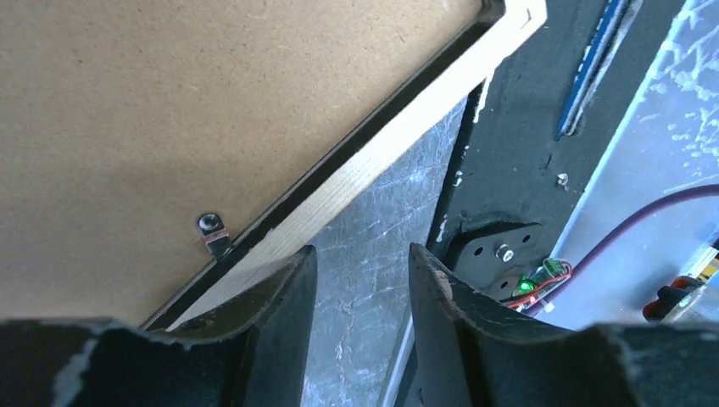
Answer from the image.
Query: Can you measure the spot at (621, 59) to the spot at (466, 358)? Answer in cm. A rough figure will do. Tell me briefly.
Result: I get 19 cm.
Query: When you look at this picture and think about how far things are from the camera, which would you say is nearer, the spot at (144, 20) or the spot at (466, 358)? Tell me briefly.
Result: the spot at (466, 358)
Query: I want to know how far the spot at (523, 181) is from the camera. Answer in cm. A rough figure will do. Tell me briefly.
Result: Depth: 20 cm.
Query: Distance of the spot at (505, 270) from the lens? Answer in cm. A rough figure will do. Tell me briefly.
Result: About 24 cm from the camera.
